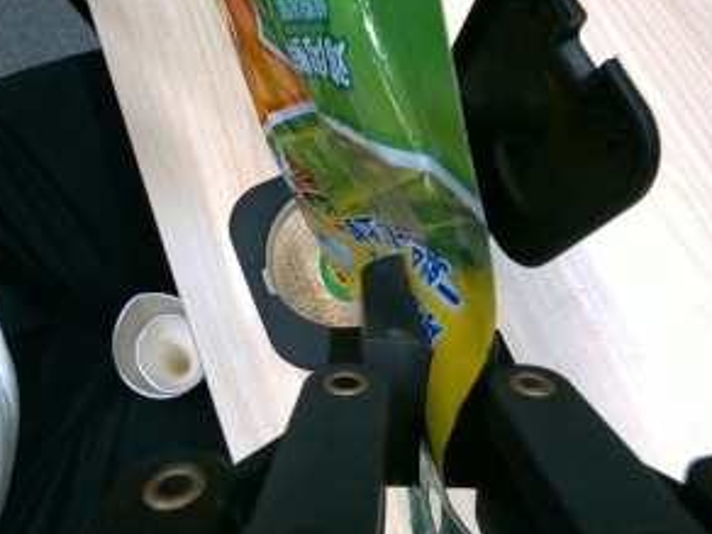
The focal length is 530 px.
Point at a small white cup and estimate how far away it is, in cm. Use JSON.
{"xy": [152, 340], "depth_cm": 41.0}
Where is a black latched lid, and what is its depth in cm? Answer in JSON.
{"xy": [562, 130], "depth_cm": 13.8}
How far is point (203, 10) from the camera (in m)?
0.32
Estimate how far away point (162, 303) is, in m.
0.41
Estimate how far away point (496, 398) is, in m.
0.07
